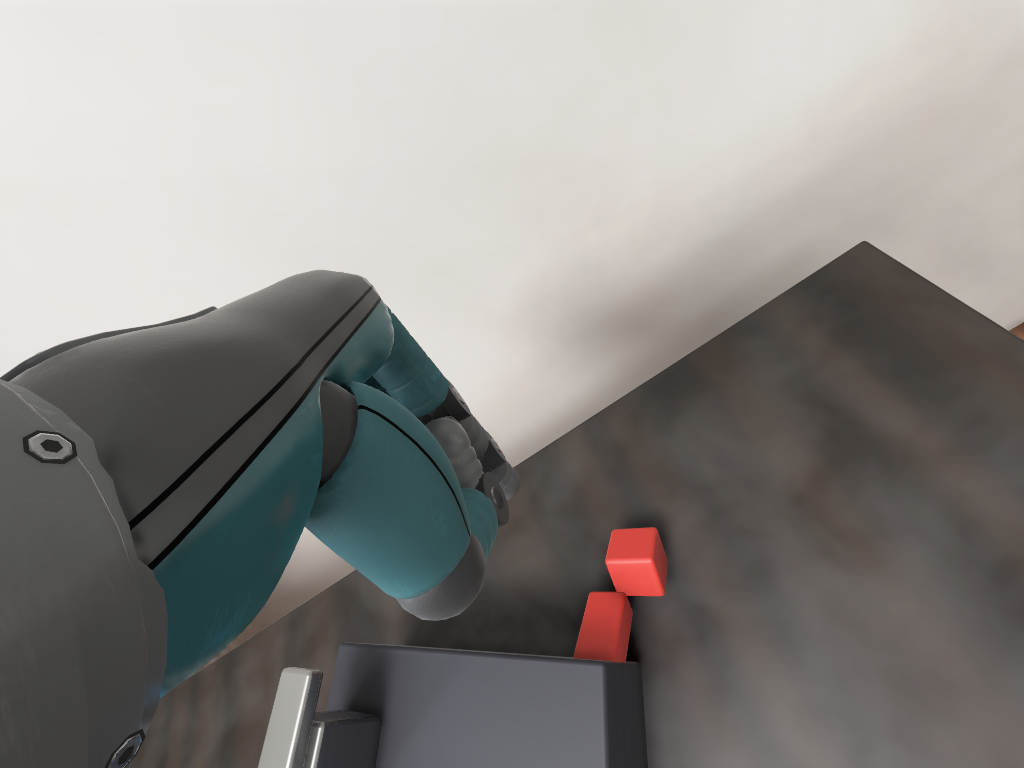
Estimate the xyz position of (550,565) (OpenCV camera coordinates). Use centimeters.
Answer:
(2.1, 9.8, 25.6)

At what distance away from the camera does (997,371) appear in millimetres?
199

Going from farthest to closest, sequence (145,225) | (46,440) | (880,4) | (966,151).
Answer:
(966,151), (880,4), (145,225), (46,440)

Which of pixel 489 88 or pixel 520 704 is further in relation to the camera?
pixel 489 88

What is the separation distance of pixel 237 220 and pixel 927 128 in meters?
0.56

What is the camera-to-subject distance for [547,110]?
0.30m

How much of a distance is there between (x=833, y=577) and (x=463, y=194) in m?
0.29

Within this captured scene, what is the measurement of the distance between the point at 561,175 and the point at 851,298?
195mm

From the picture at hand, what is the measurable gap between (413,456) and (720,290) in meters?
0.47

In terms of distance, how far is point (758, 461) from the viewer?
0.23 metres

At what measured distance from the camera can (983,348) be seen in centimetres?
20.5

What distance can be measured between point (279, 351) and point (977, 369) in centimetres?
26.8

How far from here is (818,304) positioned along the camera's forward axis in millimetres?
249

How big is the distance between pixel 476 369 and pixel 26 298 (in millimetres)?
302

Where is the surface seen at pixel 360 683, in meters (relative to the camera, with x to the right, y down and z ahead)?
(-0.071, 0.140, 0.223)

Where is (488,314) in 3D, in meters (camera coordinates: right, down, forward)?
(-0.020, -0.059, 0.401)

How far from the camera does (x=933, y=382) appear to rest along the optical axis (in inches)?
8.21

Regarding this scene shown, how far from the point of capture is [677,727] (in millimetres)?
198

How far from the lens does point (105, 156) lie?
24.1cm

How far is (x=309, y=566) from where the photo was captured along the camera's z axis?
0.59 metres

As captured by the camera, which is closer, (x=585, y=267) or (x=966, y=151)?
(x=585, y=267)

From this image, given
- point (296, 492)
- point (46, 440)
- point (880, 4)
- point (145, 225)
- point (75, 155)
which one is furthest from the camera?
point (880, 4)
